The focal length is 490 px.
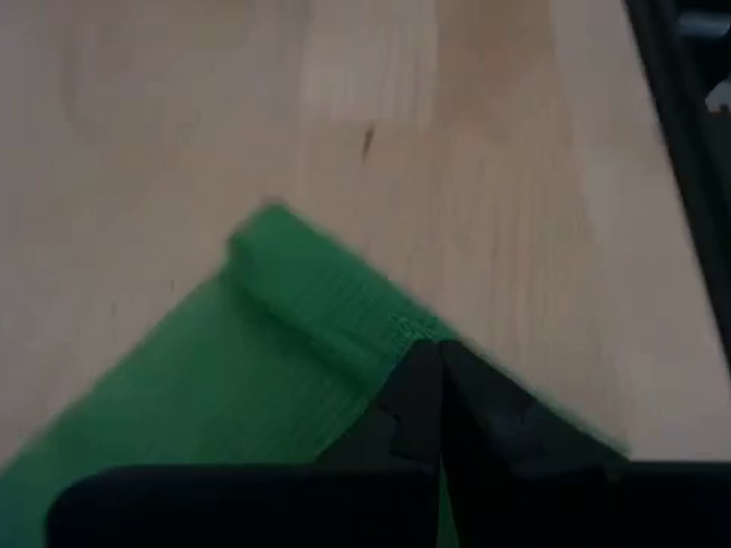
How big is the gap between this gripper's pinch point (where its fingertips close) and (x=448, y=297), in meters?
0.019

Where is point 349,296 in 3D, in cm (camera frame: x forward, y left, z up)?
(11.5, 0.4, -0.5)

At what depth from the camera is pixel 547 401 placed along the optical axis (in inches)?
4.40

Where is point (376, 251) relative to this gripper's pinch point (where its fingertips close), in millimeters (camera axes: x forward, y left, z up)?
(16, 13, 26)

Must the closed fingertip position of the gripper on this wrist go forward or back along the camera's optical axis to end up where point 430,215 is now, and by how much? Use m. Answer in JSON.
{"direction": "forward", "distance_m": 0.022}

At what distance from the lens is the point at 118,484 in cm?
3.5

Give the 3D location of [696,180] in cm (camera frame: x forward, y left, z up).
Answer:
(14.6, -10.3, 2.9)

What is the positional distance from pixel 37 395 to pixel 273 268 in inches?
2.12

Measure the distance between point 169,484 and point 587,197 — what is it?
5.31 inches

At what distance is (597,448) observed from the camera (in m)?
0.060

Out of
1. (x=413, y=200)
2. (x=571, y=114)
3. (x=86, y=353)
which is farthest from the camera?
(x=571, y=114)

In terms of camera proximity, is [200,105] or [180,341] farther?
[200,105]

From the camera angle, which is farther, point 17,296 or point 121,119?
point 121,119

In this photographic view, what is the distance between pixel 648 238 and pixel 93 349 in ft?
0.469

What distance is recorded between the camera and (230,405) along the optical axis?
10.3 centimetres

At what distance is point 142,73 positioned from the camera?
0.143 meters

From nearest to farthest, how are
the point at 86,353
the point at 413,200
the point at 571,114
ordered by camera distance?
the point at 86,353
the point at 413,200
the point at 571,114

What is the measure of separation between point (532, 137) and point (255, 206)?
0.084 m

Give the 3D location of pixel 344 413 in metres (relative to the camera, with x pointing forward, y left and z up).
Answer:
(0.105, 0.004, -0.030)

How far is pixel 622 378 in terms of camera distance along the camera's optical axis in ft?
0.381

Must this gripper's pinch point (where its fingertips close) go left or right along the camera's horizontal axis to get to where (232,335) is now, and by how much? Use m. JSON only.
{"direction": "left", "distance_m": 0.045}

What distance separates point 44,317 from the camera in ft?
0.360

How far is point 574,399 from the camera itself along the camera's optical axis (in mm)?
112

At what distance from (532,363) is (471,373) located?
0.123 feet

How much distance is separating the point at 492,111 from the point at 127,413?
0.127m

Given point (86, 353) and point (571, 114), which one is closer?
point (86, 353)

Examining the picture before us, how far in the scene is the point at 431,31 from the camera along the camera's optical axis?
0.536 feet
